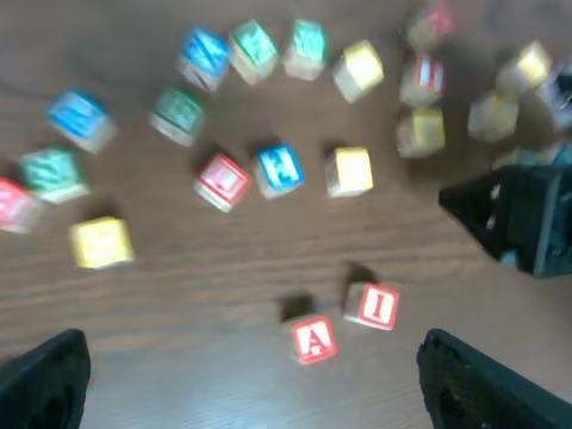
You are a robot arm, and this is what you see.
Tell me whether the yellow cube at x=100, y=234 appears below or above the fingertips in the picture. In the picture, the yellow cube at x=100, y=234 is above the fingertips.
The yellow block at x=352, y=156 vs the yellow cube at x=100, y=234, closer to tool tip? Should be the yellow cube.
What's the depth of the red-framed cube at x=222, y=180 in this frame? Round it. Estimated at 12 inches.
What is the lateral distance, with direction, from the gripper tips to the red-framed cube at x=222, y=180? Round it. About 1 inch to the left.
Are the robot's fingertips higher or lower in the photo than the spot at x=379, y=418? In the photo, the robot's fingertips appear higher than the spot at x=379, y=418.
